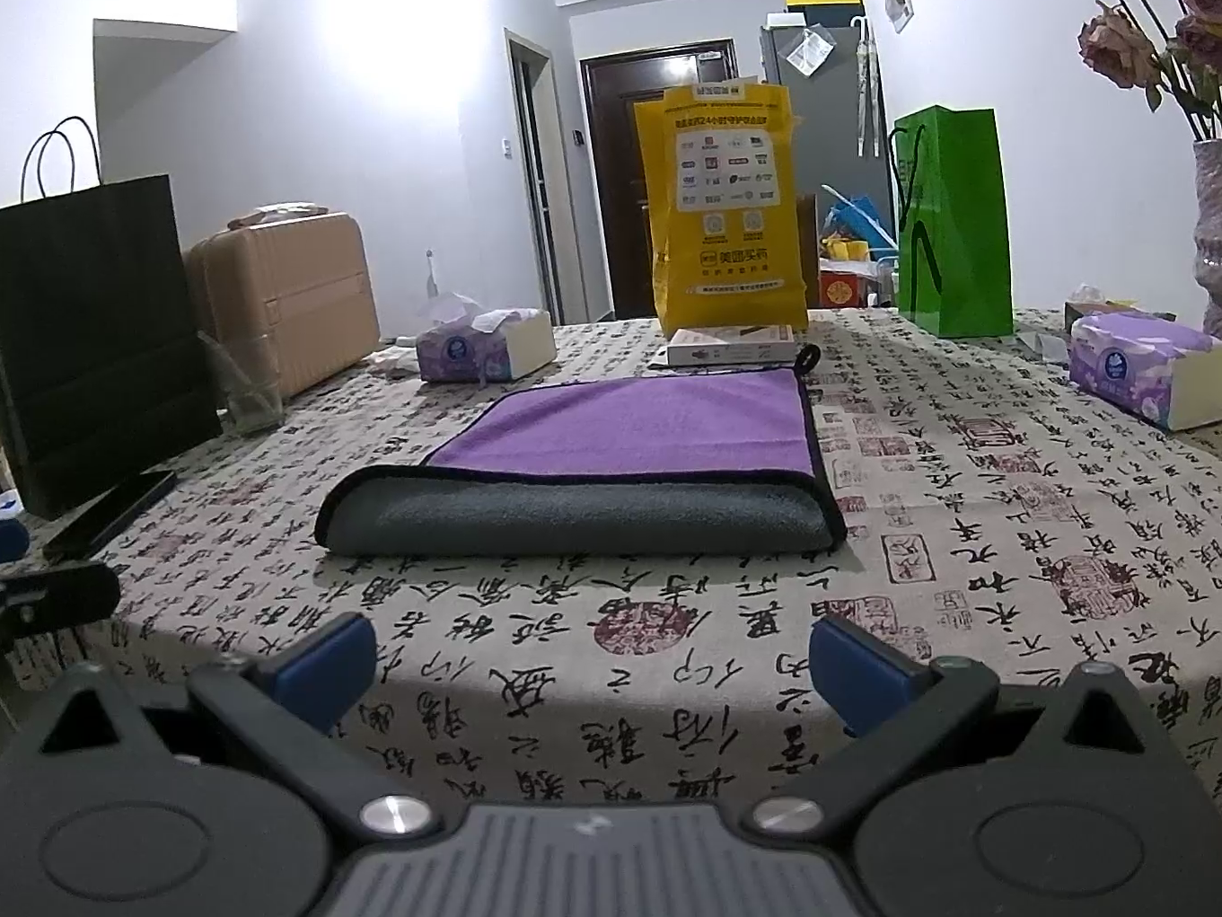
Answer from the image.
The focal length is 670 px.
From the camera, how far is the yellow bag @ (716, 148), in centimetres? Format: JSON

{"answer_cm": 67.6}

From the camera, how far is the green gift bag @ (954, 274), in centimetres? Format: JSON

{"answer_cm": 65.2}

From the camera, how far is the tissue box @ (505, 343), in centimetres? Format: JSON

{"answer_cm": 69.8}

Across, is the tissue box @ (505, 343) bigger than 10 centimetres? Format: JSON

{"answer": false}

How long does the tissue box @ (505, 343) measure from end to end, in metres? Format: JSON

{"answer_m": 0.160}

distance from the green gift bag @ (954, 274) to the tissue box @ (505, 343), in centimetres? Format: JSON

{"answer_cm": 50.8}

